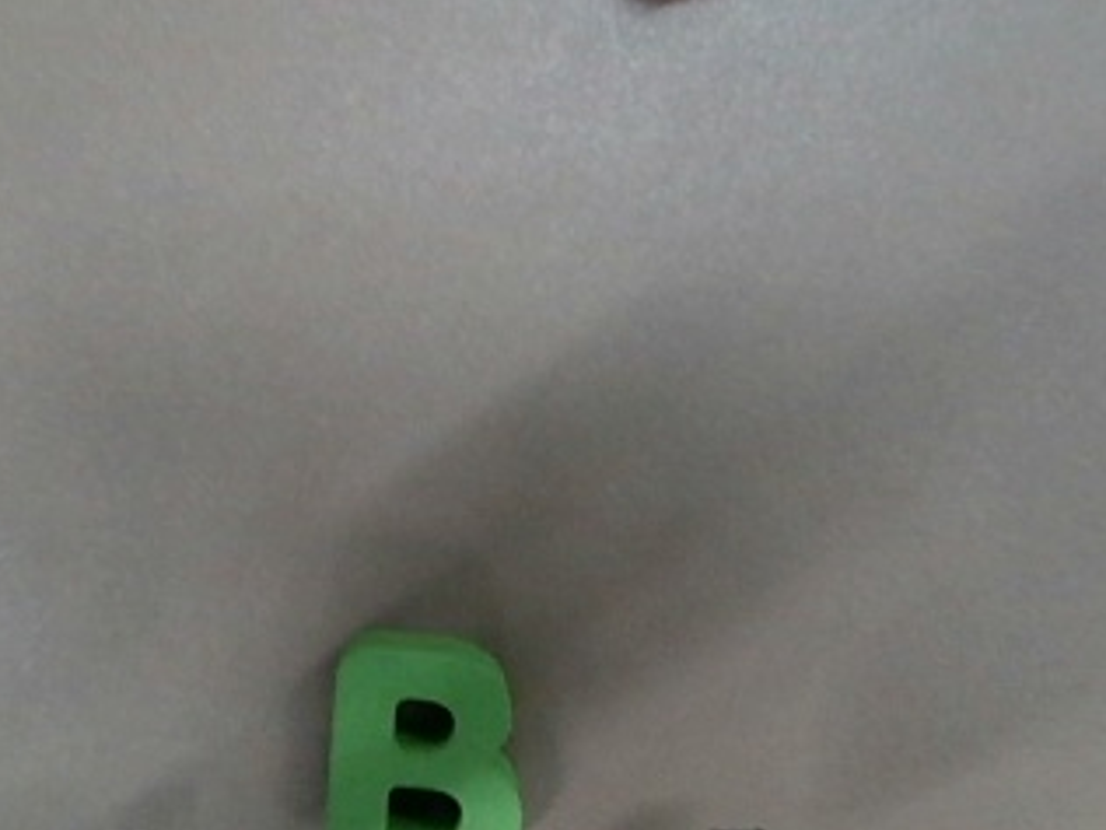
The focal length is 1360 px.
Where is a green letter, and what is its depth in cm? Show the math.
Pixel: (428, 814)
Edges: (330, 755), (508, 764)
Apparent size = √((508 - 330)² + (764 - 755)²) = 178 px
Actual size ≈ 2.2 cm
Depth = focal length × actual size / apparent size = 1360 × 2.2 / 178 = 16.8 cm
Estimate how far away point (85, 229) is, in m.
0.168
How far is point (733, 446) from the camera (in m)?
0.171
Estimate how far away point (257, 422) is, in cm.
17.1
